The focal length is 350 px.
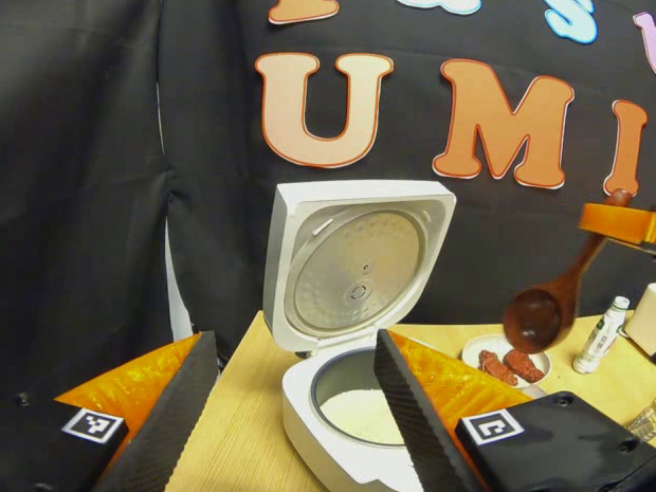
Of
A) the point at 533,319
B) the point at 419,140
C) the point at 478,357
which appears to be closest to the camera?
the point at 533,319

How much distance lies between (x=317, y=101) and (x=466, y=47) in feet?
1.237

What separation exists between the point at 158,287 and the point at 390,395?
0.846 meters

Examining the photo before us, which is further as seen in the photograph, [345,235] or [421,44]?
[421,44]

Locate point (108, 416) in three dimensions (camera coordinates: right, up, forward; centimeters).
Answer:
(-6.1, -6.1, 7.2)

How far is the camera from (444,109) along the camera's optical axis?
645mm

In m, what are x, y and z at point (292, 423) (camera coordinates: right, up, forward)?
(-0.035, -0.248, 0.357)

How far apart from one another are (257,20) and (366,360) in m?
0.828

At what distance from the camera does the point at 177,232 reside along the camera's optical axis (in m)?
0.826

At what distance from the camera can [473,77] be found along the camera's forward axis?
23.88 inches

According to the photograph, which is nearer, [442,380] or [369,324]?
[442,380]

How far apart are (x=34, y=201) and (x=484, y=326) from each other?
0.988 meters

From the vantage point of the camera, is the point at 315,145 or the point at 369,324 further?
the point at 315,145

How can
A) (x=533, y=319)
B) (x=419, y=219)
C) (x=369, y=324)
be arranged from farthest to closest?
(x=369, y=324) > (x=419, y=219) > (x=533, y=319)

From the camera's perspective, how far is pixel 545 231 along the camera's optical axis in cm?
70.5

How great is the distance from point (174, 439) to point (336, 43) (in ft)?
2.599

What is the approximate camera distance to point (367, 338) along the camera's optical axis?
0.459 m

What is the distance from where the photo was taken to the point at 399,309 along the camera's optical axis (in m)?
0.460

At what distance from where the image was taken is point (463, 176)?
69.1 cm

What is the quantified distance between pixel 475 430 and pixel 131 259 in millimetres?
810

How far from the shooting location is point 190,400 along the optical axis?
0.370 ft

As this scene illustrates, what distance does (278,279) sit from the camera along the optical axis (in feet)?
1.041

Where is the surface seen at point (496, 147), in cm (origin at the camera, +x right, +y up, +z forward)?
(38.3, 23.1, 65.6)
